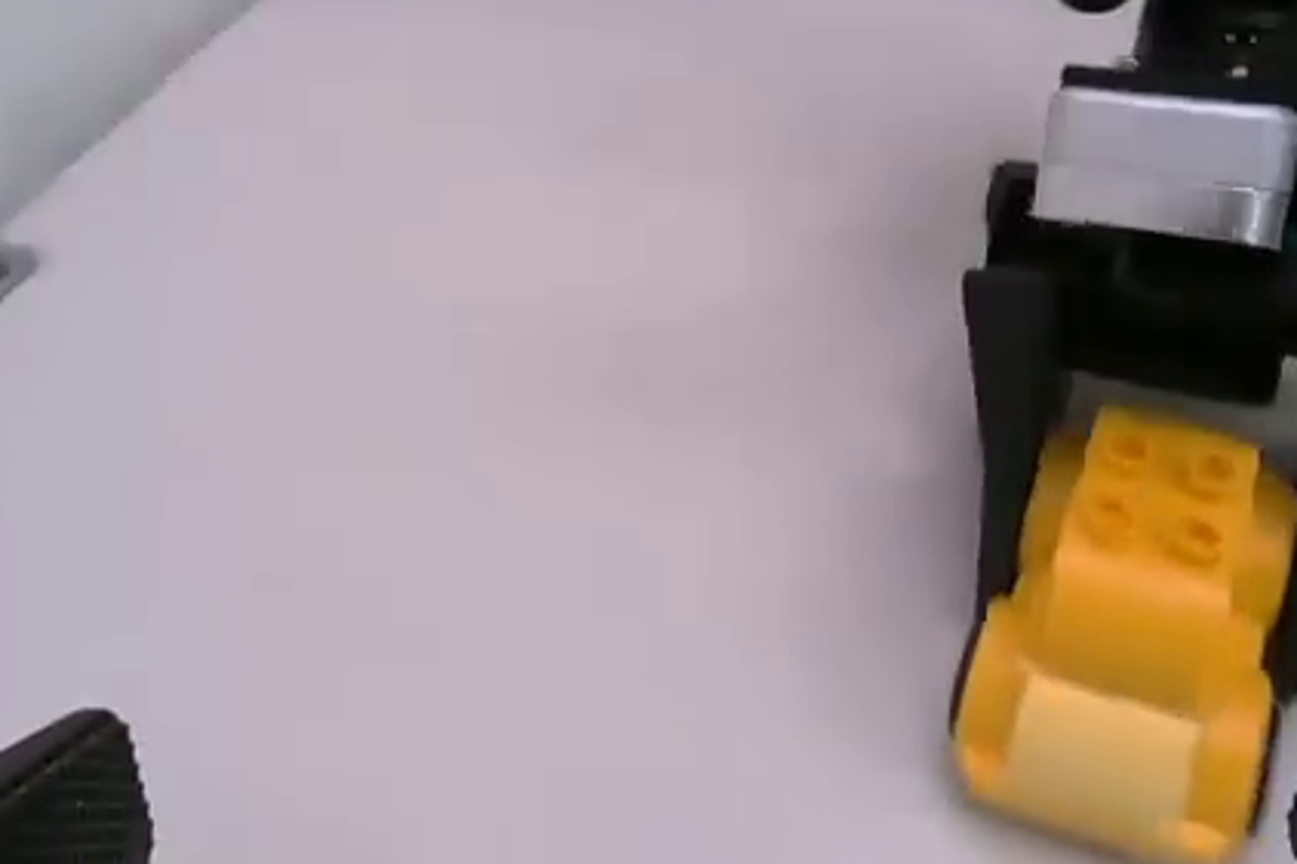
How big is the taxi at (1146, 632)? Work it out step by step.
True size ≈ 9.0 cm
Endpoints: (1077, 842), (1214, 430)
Size in the image = √((1214 - 1077)² + (842 - 430)²) = 434 px
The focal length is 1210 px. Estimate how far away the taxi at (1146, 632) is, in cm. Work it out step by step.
Distance = focal length × true size / size in the image = 1210 × 9.0 / 434 = 25.1 cm
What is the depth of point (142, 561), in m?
0.321
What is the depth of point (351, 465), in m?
0.338
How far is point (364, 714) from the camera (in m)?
0.281
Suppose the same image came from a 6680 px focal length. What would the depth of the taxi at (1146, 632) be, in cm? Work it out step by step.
Distance = focal length × true size / size in the image = 6680 × 9.0 / 434 = 138.5 cm
